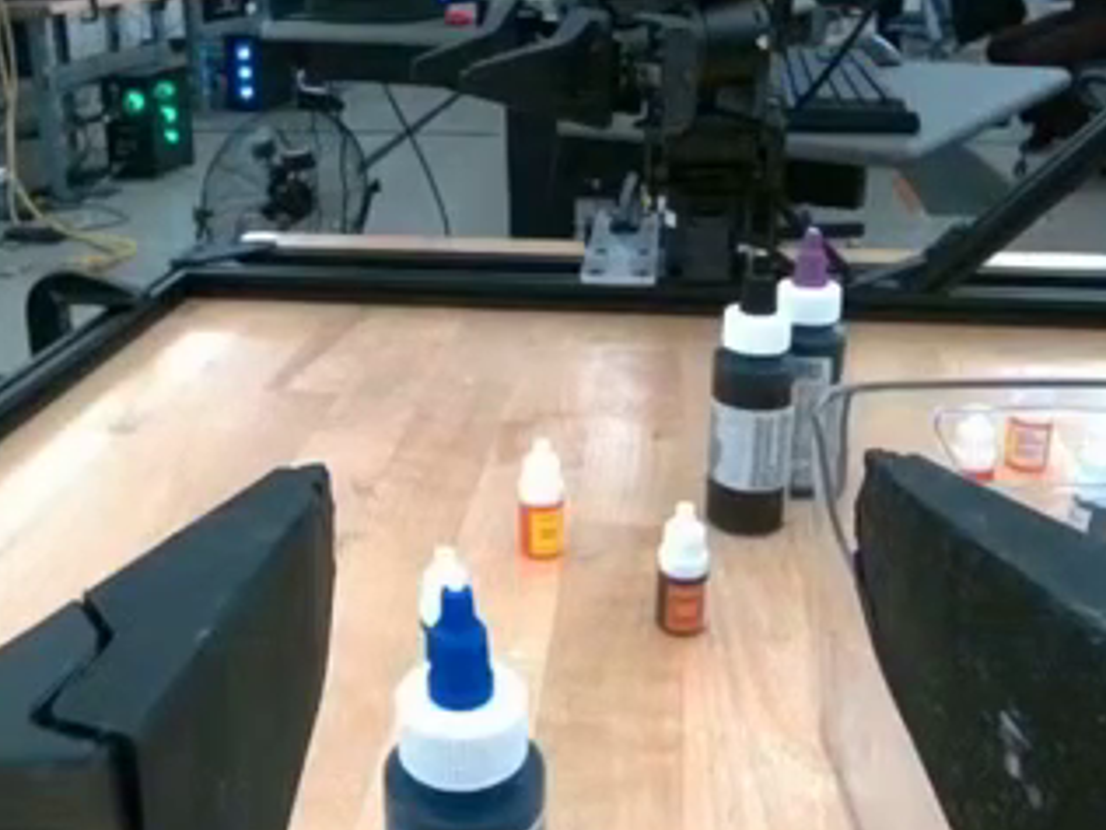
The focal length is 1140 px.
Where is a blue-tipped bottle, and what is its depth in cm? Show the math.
Position in the image: (463, 765)
Endpoints: (393, 728), (530, 728)
Span in pixels = 530 − 393 = 137 px
True span ≈ 2.8 cm
Distance from the camera = focal length × true span / span in pixels = 1140 × 2.8 / 137 = 23.3 cm
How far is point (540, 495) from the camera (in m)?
0.464
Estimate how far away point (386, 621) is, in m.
0.422
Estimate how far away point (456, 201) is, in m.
3.338
